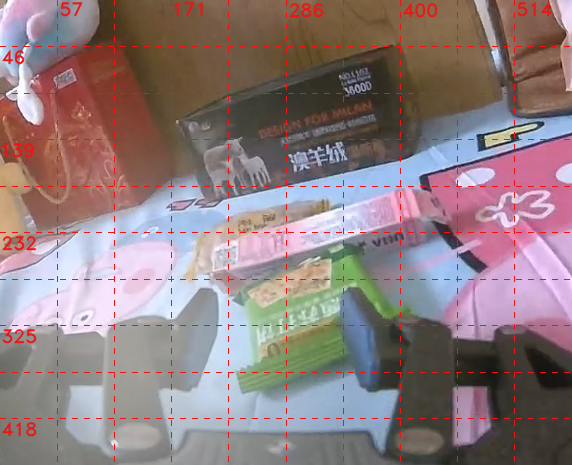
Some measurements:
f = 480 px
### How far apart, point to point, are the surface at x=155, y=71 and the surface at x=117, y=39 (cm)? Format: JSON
{"result_cm": 6.5}

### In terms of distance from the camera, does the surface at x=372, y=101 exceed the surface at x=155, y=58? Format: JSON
{"result": false}

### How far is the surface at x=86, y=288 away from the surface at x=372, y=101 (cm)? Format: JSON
{"result_cm": 26.3}

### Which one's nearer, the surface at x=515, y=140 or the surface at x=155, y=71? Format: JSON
{"result": "surface at x=515, y=140"}

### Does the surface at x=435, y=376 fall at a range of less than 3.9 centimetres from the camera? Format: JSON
{"result": false}

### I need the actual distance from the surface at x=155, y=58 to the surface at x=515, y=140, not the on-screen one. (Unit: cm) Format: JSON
{"result_cm": 41.3}

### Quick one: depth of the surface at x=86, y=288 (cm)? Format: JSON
{"result_cm": 35.5}

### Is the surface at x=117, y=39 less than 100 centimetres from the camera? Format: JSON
{"result": true}

